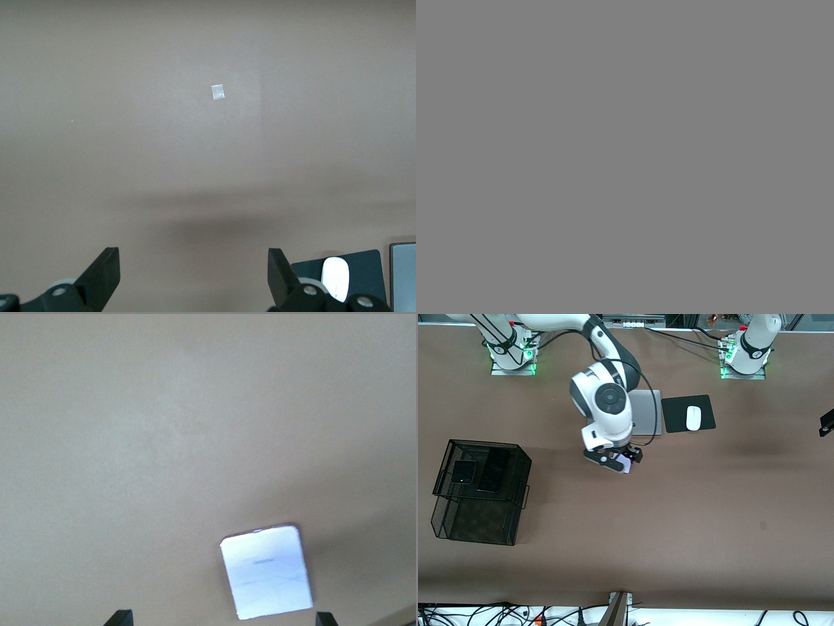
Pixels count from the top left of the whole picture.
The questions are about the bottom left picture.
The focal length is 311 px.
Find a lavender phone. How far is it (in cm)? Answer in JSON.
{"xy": [267, 572], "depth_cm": 30.2}
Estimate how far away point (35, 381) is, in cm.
29.6
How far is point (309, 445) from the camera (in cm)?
29.6
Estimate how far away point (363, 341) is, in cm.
28.2
